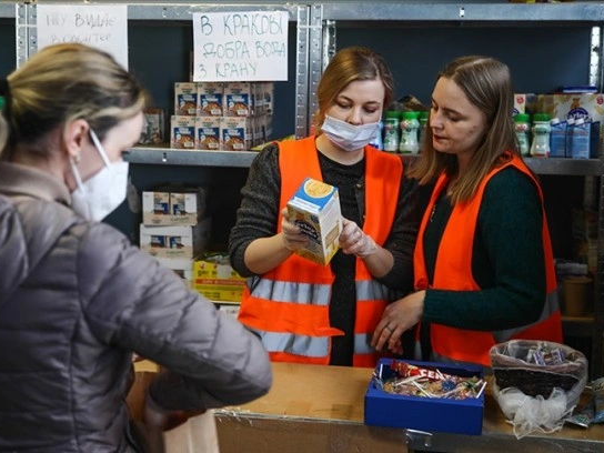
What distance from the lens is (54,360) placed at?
1.14 meters

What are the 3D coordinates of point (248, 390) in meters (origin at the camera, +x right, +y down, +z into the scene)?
(-0.08, 0.23, 1.23)

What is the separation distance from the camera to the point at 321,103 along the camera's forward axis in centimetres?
230

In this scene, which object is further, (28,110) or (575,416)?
(575,416)

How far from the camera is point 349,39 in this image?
10.9 feet

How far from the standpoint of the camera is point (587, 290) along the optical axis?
2.92 metres

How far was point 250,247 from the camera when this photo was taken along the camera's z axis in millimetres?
2242

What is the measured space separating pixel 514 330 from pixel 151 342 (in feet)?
4.24

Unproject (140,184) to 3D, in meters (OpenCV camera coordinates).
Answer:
(-0.67, -0.17, 3.59)

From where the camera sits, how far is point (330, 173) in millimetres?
2319

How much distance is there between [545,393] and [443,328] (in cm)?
41

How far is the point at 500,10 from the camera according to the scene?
2.72 metres

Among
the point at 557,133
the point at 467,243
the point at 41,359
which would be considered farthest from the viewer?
the point at 557,133

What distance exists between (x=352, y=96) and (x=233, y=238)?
19.3 inches

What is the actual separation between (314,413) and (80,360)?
0.82 meters

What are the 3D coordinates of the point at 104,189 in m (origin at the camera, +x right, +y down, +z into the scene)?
(-0.29, -0.05, 1.27)

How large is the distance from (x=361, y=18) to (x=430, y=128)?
619 mm

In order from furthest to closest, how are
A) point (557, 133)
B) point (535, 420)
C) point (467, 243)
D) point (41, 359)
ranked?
point (557, 133) > point (467, 243) > point (535, 420) > point (41, 359)

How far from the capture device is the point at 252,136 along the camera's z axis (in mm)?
2991

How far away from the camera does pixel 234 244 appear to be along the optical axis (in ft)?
7.54

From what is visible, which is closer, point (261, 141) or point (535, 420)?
point (535, 420)

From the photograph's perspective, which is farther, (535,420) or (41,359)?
(535,420)

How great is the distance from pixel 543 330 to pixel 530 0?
46.4 inches
